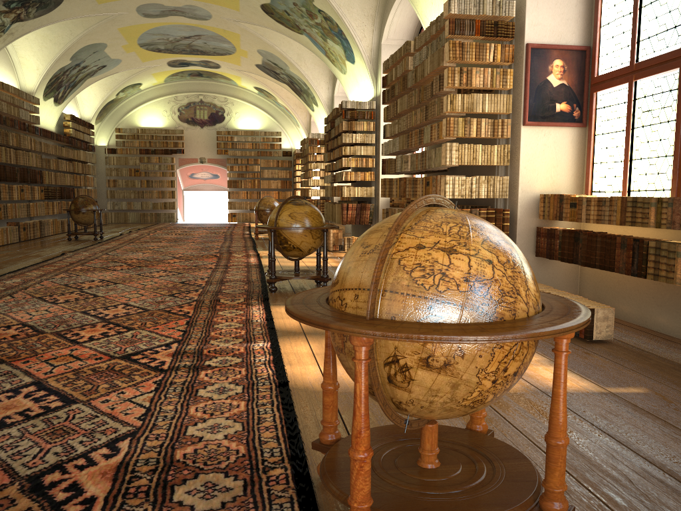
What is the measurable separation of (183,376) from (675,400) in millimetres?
3637

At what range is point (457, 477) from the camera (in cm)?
254

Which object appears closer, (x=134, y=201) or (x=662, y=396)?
(x=662, y=396)

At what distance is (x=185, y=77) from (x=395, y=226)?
3076 cm

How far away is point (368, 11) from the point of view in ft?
47.2

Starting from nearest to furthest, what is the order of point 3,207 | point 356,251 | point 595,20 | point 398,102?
point 356,251 < point 595,20 < point 398,102 < point 3,207

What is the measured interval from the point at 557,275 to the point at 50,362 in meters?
6.04

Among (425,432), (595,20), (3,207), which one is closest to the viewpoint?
(425,432)

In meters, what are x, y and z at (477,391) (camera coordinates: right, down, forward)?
(0.52, 0.47, 2.23)

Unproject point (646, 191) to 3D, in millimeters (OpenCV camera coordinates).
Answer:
(3359, -833, 6468)

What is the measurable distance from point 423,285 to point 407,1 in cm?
1289

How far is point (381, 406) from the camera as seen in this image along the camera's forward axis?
2.29m

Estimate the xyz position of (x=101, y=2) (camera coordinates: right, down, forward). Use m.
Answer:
(-7.25, -8.01, 17.88)

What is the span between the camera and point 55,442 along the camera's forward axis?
11.1 feet

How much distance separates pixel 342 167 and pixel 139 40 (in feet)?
40.1

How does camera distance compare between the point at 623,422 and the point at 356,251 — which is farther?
the point at 623,422

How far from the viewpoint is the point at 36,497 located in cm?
277

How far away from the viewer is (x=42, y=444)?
3.34 meters

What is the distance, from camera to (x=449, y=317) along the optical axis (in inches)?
83.6

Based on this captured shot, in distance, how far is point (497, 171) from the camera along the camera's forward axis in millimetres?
7960

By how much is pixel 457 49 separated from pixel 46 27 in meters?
17.0

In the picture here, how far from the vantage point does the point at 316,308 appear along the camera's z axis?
2.38 m

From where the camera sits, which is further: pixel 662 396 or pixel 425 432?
pixel 662 396
